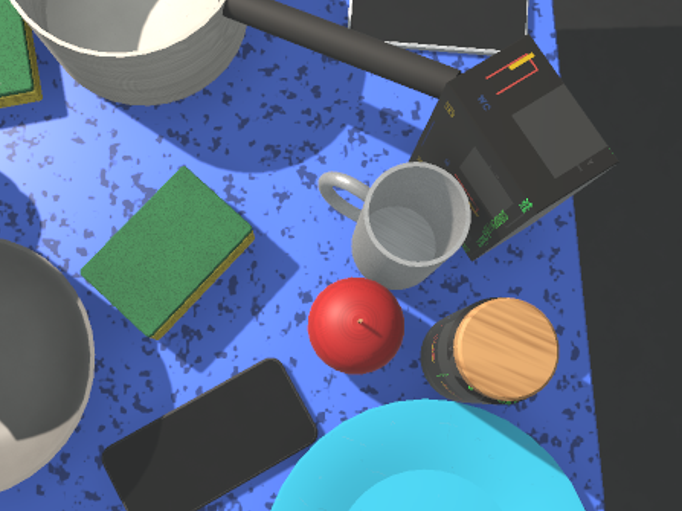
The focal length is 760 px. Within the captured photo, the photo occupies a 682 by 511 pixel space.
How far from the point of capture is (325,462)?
1.797 ft

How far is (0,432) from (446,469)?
0.33m

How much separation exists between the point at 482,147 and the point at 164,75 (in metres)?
0.24

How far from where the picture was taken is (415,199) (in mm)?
564

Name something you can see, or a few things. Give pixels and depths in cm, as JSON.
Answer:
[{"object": "phone", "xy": [438, 8], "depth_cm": 62.1}, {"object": "box", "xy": [511, 142], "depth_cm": 44.1}, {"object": "sponge", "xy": [168, 253], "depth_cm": 54.4}]

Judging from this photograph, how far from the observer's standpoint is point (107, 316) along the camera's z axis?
0.57 metres

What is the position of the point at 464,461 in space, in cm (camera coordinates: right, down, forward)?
(9.0, 15.1, 56.0)

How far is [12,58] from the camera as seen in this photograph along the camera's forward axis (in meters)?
0.57

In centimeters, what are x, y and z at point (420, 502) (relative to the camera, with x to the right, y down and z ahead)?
(5.8, 18.0, 55.7)

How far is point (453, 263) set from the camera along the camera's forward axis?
0.59m

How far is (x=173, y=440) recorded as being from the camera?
550 millimetres

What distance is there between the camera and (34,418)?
0.55 metres

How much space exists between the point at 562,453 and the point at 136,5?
48.2cm

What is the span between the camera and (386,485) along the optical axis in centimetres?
55.7
